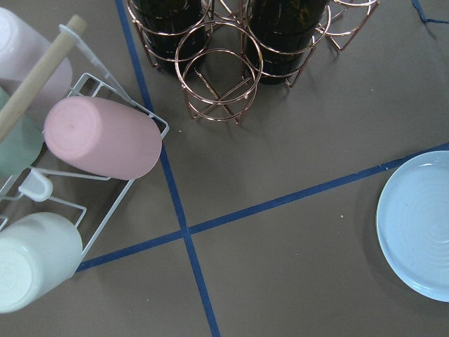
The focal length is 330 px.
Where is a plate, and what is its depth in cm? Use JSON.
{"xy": [412, 217], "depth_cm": 42.2}
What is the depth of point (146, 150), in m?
0.334
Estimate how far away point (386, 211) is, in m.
0.422
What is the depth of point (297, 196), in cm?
42.6
